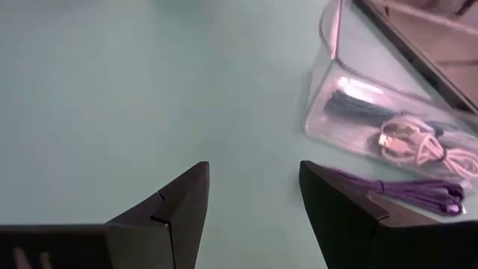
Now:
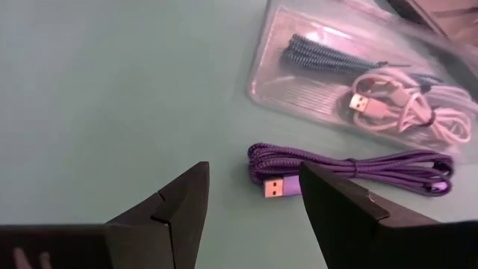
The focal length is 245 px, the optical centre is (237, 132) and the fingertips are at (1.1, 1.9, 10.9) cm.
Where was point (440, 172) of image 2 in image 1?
[453, 197]
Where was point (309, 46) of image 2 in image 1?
[348, 98]
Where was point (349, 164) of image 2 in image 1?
[378, 183]
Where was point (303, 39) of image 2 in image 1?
[343, 93]
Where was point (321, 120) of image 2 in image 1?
[357, 152]
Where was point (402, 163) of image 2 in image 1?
[421, 187]
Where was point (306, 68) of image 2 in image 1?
[346, 114]
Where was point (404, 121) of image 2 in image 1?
[420, 156]
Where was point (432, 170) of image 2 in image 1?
[446, 195]
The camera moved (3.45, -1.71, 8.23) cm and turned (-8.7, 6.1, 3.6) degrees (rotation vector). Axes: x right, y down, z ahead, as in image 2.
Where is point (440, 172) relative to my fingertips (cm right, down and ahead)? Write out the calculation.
Same point in image 1: (453, 197)
Lens distortion: small
Without the rotation = (453, 197) rotated by (8.7, -6.1, -3.6) degrees = (408, 143)
Disparity in x = 408 - 440 = -32 px
Pixels from centre = 408 - 237 = 171 px
Depth = (focal length * move right - pixels from centre * move ahead) / disparity = (245 * 3.45 - 171 * 8.23) / (-32) = (845.25 - 1407.33) / (-32) = -562.08 / (-32) = 17.6 cm
Right of the camera ~ 14.8 cm
Down from the camera ~ 3.0 cm
Offset = (right, down, depth) - fingertips = (14.8, 3.0, 17.6) - (1.1, 1.9, 10.9) = (13.7, 1.1, 6.7) cm
Between the fingers? no
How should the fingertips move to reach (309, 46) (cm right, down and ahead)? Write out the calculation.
Same point in image 1: (348, 98)
Lens distortion: small
Without the rotation = (348, 98) rotated by (8.7, -6.1, -3.6) degrees = (318, 55)
Disparity in x = 318 - 309 = 9 px, too small to triangulate
Depth ~ 20.4 cm
Right of the camera = (x - centre x) * depth / focal length = (309 - 237) * 20.4 / 245 = 6.0 cm
Down from the camera = (y - centre y) * depth / focal length = (46 - 132) * 20.4 / 245 = -7.2 cm
Offset = (right, down, depth) - fingertips = (6.0, -7.2, 20.4) - (1.1, 1.9, 10.9) = (4.9, -9.1, 9.5) cm
Between the fingers? no
